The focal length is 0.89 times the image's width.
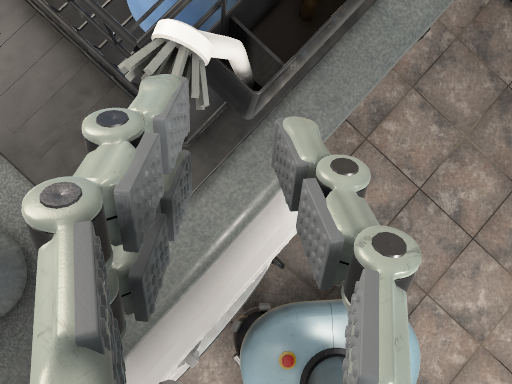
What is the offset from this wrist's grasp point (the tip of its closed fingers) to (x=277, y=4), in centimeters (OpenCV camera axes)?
(3.0, -18.8, 34.5)

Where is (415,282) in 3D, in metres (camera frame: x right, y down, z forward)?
(0.539, 0.306, 1.552)

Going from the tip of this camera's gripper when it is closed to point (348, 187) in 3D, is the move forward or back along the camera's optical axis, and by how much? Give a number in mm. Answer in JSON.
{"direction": "back", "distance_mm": 25}

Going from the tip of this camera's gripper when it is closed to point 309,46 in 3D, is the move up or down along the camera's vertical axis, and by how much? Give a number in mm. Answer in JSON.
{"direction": "up", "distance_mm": 118}

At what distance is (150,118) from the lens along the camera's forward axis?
11.7 centimetres

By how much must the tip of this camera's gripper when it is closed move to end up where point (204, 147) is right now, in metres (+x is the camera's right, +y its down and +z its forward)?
(-0.059, -0.045, 0.446)

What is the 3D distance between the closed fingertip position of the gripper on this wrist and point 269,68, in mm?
298

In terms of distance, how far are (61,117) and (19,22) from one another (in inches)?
5.22

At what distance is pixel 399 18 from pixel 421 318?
1.177 m

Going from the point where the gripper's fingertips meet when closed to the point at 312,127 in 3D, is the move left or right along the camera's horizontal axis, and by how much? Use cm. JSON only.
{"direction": "right", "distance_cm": 2.5}

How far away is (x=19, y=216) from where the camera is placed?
0.570m

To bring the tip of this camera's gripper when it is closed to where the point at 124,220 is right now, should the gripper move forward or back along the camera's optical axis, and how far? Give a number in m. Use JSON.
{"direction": "back", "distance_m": 0.047}

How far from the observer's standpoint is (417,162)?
158.7 centimetres

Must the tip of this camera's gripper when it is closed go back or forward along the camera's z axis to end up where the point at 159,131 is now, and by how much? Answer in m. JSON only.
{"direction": "back", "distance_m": 0.027}

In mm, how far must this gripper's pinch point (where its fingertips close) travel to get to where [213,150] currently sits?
452

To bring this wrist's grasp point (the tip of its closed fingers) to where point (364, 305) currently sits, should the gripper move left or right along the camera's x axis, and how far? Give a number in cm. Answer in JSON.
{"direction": "right", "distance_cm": 2.9}

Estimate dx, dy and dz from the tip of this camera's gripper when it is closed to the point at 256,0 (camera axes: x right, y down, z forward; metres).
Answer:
(0.008, -0.166, 0.282)

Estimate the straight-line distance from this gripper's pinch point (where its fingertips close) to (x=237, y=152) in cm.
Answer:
46.0

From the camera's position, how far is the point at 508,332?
156.9 cm

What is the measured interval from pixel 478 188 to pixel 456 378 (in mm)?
648
